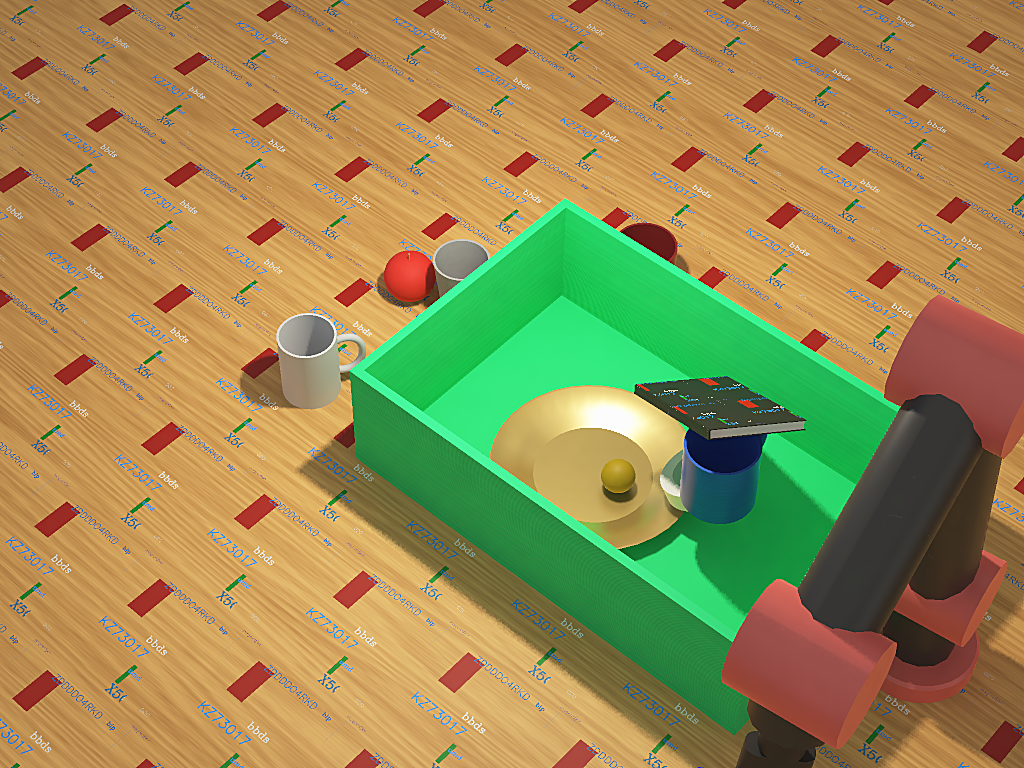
The 3D distance between the book near <719, 407> and the mug near <716, 488> comes to 0.10 meters.
The camera sees the mug near <716, 488> at a depth of 2.21 meters.
The additional distance from the camera to the book near <719, 407>, beyond pixel <979, 389>, is 0.56 meters.
The distance between the lens and the plate near <578, 449> is 2.44 meters.
Along the camera's viewing axis, pixel <740, 493> is 2.22 meters out.
Along the optical axis, pixel <860, 207> is offset behind pixel <714, 601> by 0.44 meters.
